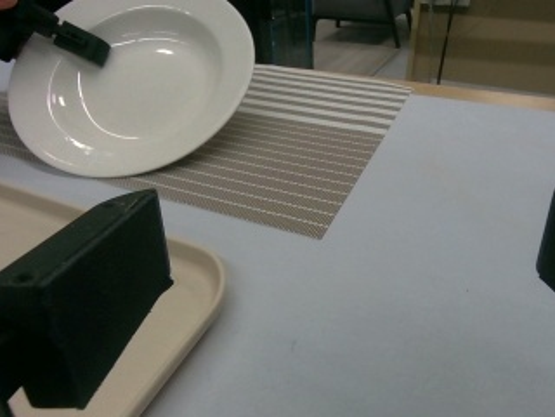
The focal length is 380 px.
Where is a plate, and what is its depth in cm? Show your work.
Position in the image: (110, 120)
Endpoints: (9, 88), (247, 88)
Apparent span = 247 - 9 = 238 px
Real span ≈ 20.4 cm
Distance from the camera = focal length × real span / apparent span = 380 × 20.4 / 238 = 32.6 cm
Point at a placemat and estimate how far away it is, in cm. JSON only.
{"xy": [273, 172], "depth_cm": 29.6}
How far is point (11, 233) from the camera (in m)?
0.236
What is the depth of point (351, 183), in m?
0.283
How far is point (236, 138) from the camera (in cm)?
34.6
